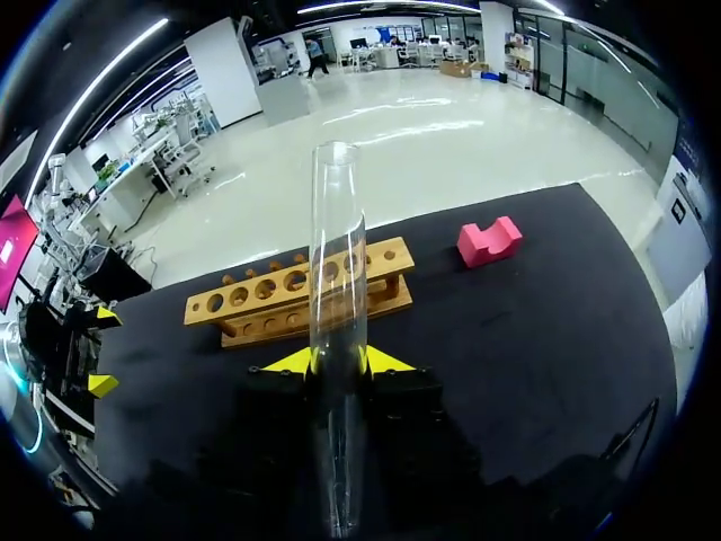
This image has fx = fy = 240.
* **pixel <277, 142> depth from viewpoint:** 2.63m
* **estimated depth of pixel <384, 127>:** 2.36m
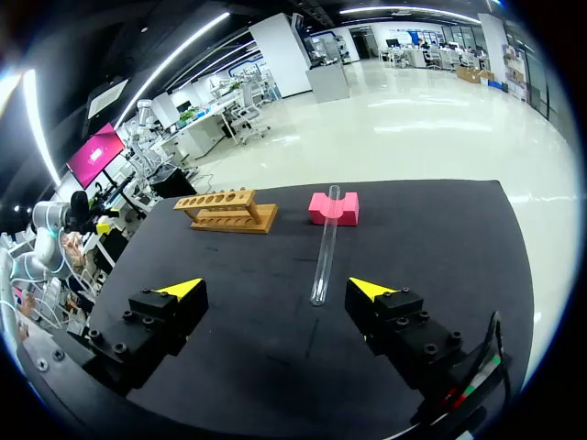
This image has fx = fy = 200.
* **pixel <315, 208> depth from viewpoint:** 0.32m
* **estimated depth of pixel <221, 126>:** 3.84m
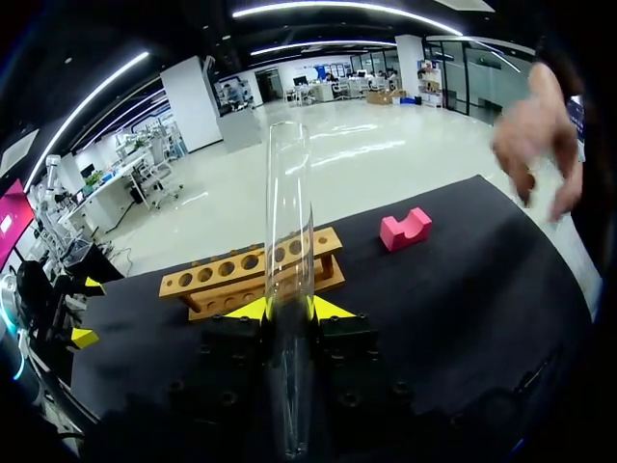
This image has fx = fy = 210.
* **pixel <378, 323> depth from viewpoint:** 0.22m
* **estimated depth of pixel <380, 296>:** 0.24m
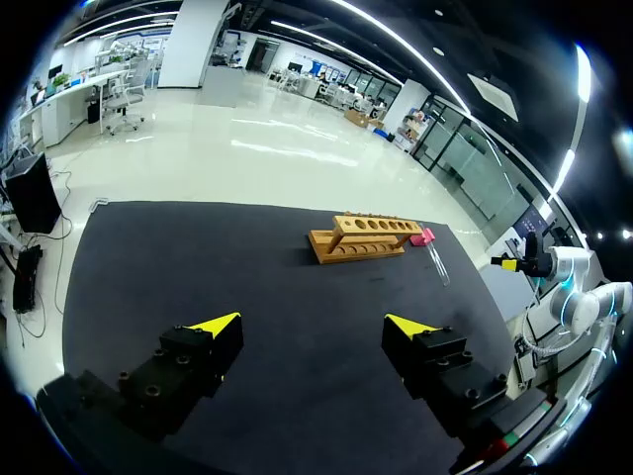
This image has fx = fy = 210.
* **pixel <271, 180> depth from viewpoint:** 1.92m
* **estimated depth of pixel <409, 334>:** 0.08m
